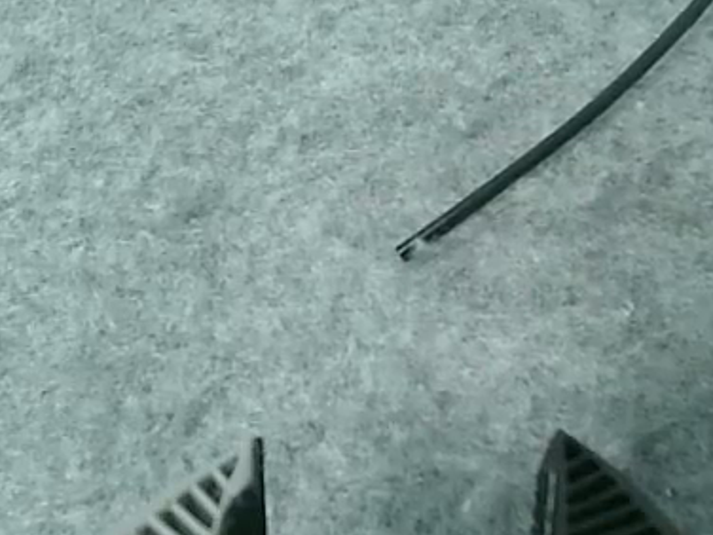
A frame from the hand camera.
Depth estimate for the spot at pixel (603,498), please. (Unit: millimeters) It's roughly 113 millimeters from the lens.
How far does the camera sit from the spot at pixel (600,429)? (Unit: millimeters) 168 millimeters or so.
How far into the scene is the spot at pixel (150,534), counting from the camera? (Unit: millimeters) It's 102 millimeters away.
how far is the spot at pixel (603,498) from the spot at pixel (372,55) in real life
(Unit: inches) Around 5.5 inches.
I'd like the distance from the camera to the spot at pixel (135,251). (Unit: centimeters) Estimated at 20.6 centimeters.
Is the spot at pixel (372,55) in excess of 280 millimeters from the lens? No
